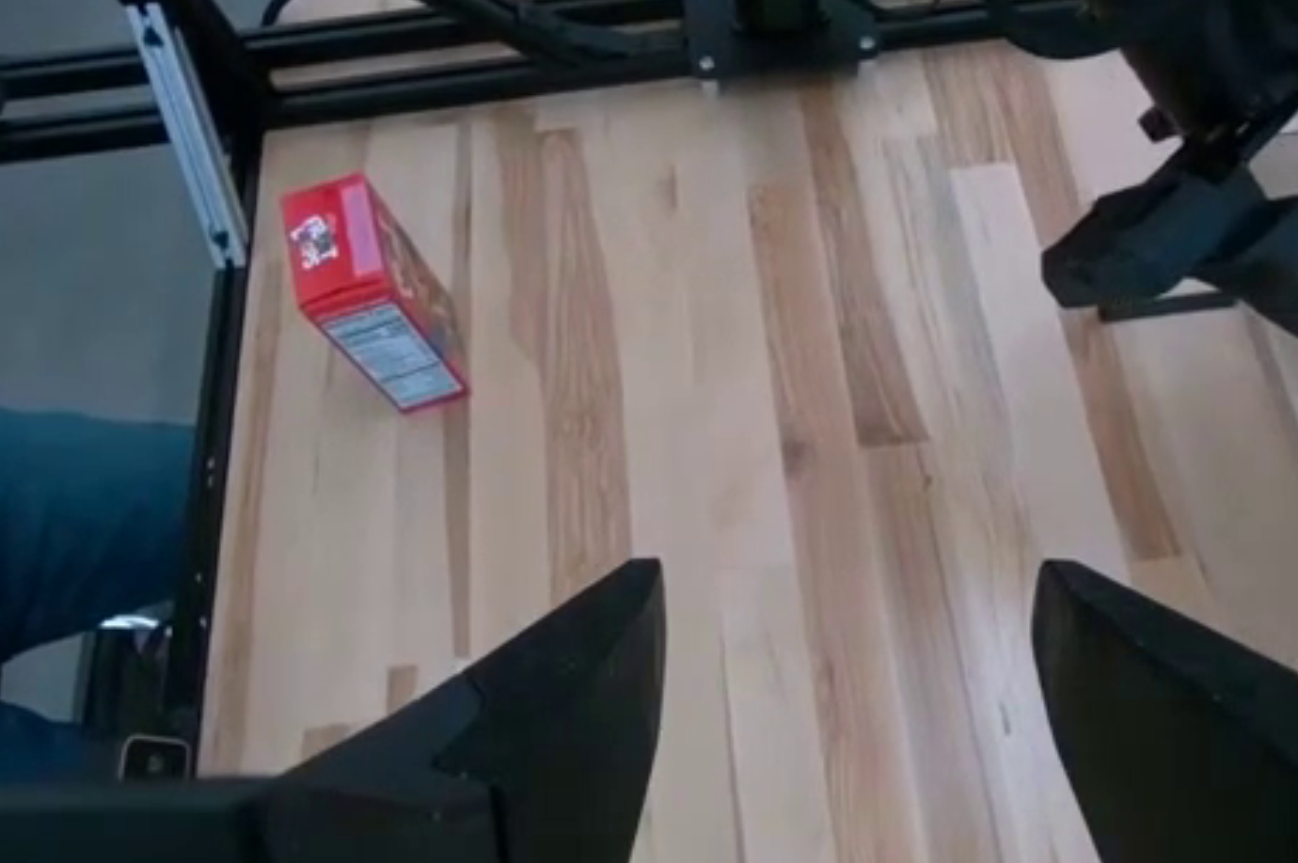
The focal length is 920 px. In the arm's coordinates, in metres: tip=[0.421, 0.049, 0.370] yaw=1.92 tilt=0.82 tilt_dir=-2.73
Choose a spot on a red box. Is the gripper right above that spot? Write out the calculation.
Red box: at (373, 300)
Where the gripper would land: (840, 823)
Offset right in the image ≈ -0.219 m
Offset up in the image ≈ 0.225 m
Image right, in the arm's axes = (cos(yaw), sin(yaw)) = (cos(1.92), sin(1.92)) = (-0.342, 0.940)
Image up, in the arm's axes = (-sin(yaw), cos(yaw)) = (-0.940, -0.342)
Move = offset right × image right + offset up × image up = -0.219 × (-0.342, 0.940) + 0.225 × (-0.940, -0.342) = (-0.137, -0.283) m
Target = tip + move = (0.421, 0.049) + (-0.137, -0.283) = (0.284, -0.234) m
Distance to move = √((-0.137)² + (-0.283)²) = 0.314 m
Lined up (within 0.02 m)? 0.314 ≥ 0.02, so no
